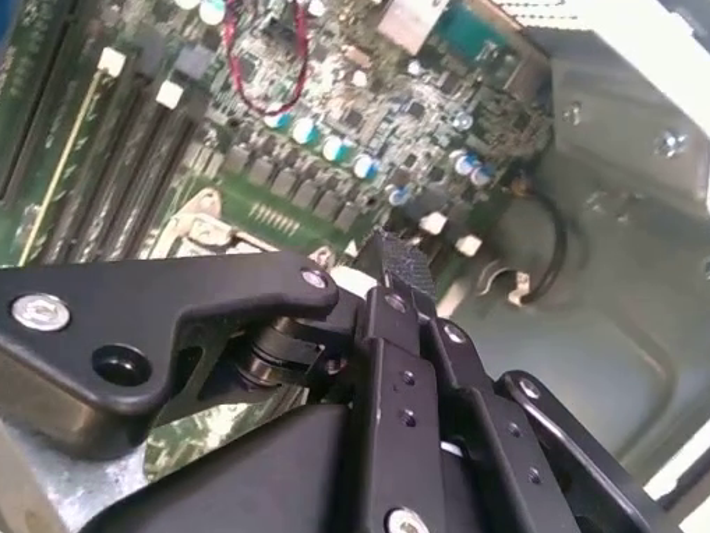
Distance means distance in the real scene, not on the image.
The Euclidean distance from the spot at (677,263) to the spot at (512,96) measures 11 cm.
The camera is separated from the spot at (677,263) by 16 cm.
The spot at (681,263) is at a depth of 16 cm.
